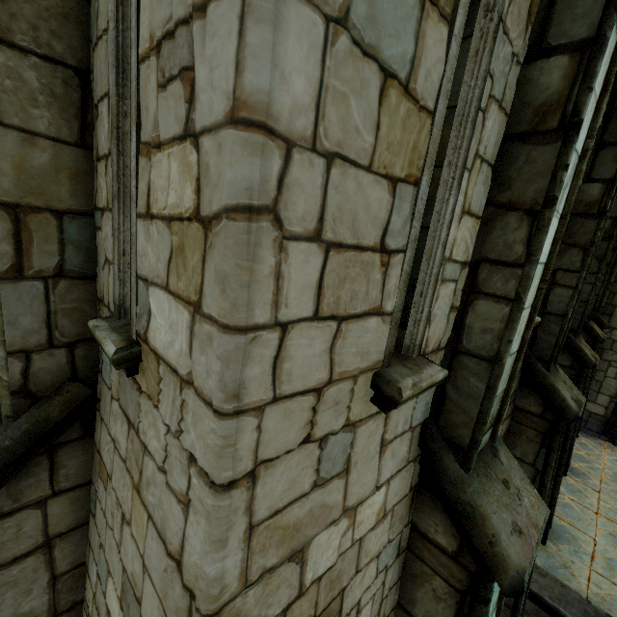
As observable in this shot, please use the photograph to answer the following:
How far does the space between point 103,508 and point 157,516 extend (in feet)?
3.38

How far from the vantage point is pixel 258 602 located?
3.98 feet

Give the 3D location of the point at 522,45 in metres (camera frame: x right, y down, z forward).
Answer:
(1.08, -1.33, 1.56)

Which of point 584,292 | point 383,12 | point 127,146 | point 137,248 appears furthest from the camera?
point 584,292

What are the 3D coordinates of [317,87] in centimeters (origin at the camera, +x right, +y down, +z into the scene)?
(2, -57, 80)

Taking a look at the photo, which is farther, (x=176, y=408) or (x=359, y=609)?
(x=359, y=609)

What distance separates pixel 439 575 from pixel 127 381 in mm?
2415

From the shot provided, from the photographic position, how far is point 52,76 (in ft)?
5.20

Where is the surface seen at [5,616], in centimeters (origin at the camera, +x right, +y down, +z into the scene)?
(-205, 208, 208)

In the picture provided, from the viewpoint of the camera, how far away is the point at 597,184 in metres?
3.61

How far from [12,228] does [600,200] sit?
5.42 meters

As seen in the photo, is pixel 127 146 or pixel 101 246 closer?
pixel 127 146

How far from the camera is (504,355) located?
5.91 feet

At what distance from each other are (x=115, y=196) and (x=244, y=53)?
1.11 metres

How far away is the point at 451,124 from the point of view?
1398mm

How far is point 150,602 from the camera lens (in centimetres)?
137

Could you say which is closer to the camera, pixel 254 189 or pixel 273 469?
pixel 254 189

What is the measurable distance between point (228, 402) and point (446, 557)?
219 cm

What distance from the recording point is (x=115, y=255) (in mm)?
1558

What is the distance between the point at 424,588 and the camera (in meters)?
2.22

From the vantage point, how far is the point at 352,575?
1.76 meters

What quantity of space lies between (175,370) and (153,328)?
25 centimetres

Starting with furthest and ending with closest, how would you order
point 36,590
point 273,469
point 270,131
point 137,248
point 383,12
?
point 36,590
point 137,248
point 273,469
point 383,12
point 270,131
